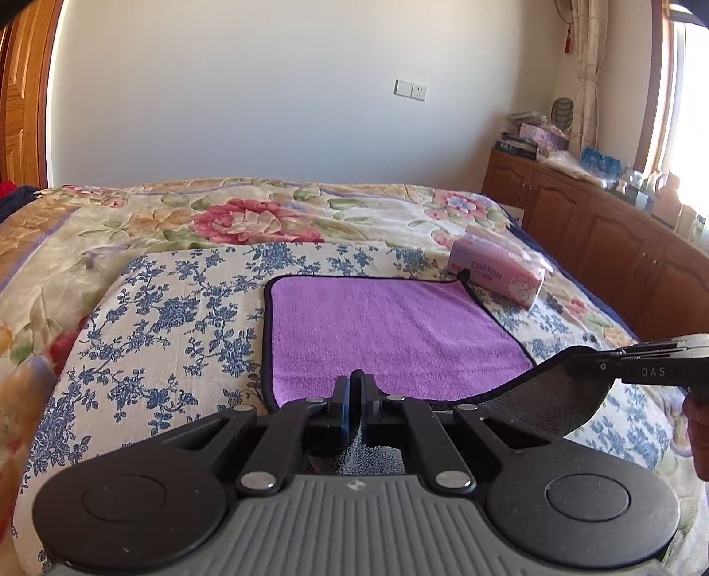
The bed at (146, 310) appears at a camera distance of 31 cm.
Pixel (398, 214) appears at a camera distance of 79 cm.
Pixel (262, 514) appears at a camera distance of 5 cm.
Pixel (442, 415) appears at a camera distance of 10 cm.
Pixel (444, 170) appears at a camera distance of 169 cm.
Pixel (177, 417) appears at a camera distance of 21 cm.
